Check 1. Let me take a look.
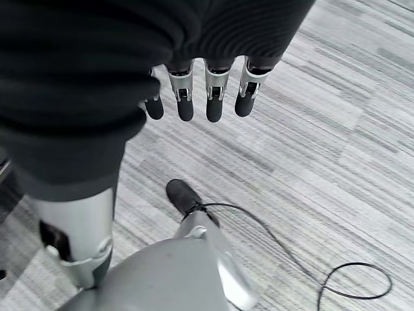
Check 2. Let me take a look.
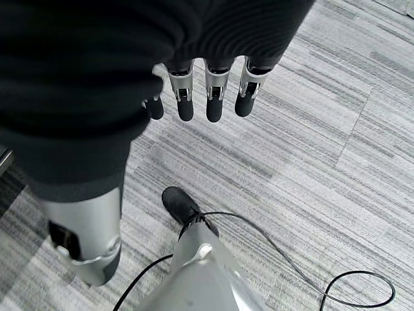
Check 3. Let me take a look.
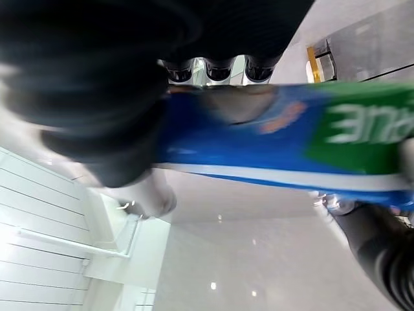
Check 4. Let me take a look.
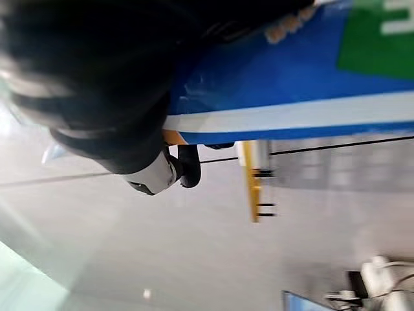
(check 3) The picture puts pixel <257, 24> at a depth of 7.4 cm.
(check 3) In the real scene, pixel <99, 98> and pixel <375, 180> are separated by 9.9 cm, point to point.
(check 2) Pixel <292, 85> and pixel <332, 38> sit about 22.2 cm from each other.
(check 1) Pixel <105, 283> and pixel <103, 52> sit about 10.6 cm from each other.
